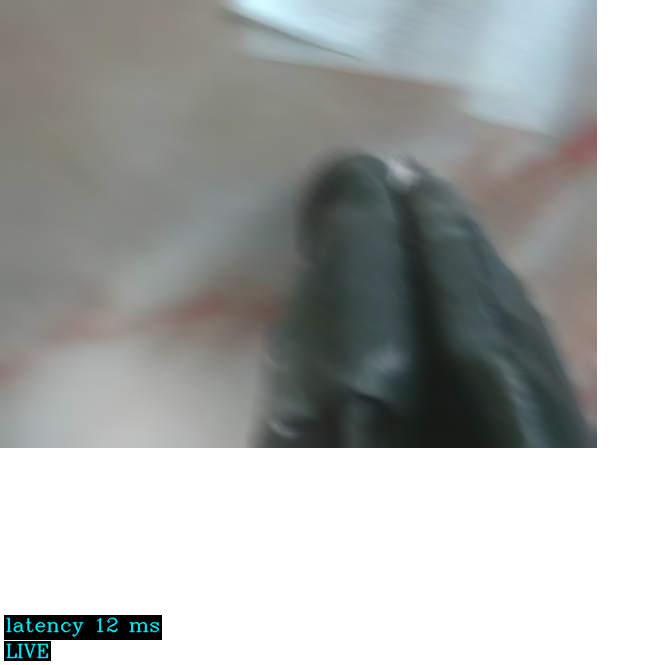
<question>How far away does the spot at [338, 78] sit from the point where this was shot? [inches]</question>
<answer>5.7</answer>
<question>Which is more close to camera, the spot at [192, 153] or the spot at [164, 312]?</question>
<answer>spot at [192, 153]</answer>
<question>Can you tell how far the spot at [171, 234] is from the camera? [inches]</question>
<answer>5.8</answer>
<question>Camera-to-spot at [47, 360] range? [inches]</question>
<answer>5.8</answer>
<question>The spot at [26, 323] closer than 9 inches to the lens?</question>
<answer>Yes</answer>
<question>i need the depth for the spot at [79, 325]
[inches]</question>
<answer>5.8</answer>
